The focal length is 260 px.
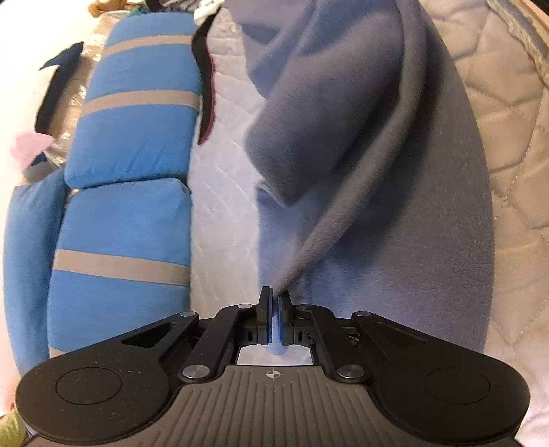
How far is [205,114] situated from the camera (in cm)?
48.0

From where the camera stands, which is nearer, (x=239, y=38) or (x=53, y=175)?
(x=239, y=38)

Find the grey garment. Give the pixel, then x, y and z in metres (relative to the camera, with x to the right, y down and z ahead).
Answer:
(398,193), at (0.063, -0.016, 0.124)

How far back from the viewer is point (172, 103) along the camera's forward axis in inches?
20.71

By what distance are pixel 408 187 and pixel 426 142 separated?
0.081 ft

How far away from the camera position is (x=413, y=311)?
0.112 meters

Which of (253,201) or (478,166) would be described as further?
(253,201)

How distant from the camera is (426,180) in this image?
111 mm

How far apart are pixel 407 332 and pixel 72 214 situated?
628 millimetres

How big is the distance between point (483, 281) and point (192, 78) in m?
0.670

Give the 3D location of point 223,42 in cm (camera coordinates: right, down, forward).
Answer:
(-11.2, -40.4, 47.6)

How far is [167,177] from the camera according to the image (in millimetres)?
530

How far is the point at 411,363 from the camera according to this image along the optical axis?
2.16 inches

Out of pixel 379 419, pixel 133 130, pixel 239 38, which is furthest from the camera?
pixel 133 130

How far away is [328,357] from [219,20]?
0.707m

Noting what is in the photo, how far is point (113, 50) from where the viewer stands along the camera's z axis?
51.9cm

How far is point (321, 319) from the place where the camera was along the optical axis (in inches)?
3.69

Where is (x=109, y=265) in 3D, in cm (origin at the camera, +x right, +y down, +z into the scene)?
(-31.2, 7.7, 42.2)
